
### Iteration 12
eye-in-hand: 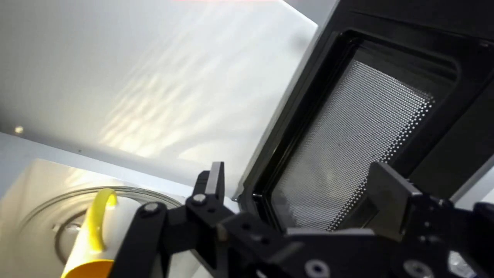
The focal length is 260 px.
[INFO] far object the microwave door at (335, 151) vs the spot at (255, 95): The spot at (255, 95).

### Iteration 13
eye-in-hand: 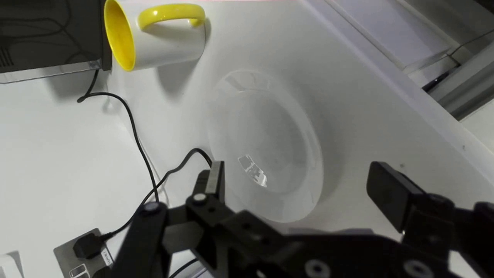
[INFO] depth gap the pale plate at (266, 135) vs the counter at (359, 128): 85mm.
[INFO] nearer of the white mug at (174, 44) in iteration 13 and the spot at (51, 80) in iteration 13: The white mug at (174, 44) in iteration 13.
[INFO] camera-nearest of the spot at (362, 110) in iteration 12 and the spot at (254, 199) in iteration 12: The spot at (362, 110) in iteration 12.

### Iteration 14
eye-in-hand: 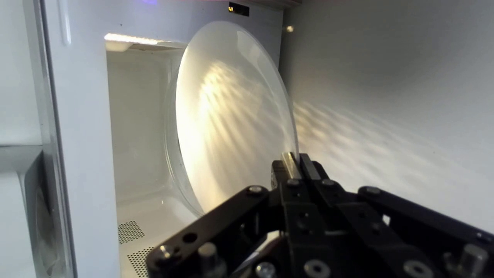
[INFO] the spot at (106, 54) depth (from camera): 455mm.

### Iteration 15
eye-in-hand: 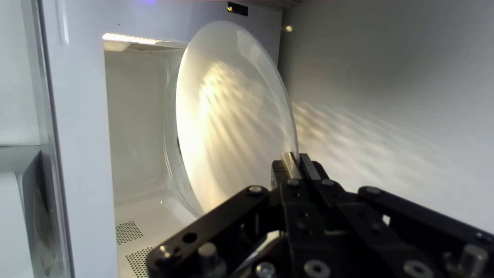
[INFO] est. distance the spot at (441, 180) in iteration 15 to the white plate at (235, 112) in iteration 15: 187mm.
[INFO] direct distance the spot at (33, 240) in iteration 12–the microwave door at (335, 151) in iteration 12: 424mm.

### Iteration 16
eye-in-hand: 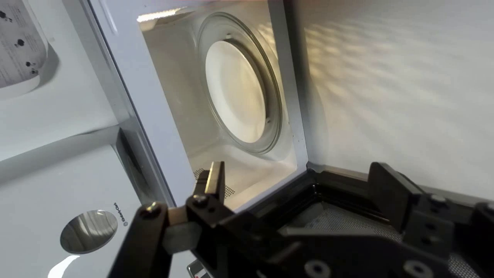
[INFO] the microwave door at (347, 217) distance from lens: 361mm.
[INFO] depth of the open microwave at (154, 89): 295mm.
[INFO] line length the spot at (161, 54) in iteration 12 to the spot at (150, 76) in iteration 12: 32mm.
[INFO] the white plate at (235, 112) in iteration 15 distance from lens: 230mm.
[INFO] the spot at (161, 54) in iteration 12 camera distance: 326mm.
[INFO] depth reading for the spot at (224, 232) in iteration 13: 92mm.
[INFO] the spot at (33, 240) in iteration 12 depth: 366mm.
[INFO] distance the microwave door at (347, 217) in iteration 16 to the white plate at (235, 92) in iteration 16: 287mm.
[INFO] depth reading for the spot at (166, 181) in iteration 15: 557mm.
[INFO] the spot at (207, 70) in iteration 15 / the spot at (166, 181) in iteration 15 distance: 375mm.
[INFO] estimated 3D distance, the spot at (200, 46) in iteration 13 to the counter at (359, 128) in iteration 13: 225mm.
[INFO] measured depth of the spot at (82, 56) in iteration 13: 591mm.
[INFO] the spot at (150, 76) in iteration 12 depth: 336mm.
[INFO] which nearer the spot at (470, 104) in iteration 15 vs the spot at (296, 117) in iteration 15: The spot at (470, 104) in iteration 15.
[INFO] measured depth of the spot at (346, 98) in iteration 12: 319mm.
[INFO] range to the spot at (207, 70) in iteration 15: 238mm.
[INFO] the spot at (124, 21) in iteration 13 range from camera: 323mm.
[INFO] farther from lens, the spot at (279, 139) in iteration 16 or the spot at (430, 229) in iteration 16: The spot at (279, 139) in iteration 16.
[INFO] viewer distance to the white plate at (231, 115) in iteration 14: 233mm.
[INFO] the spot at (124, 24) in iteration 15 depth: 213mm.
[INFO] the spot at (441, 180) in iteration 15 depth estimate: 228mm.
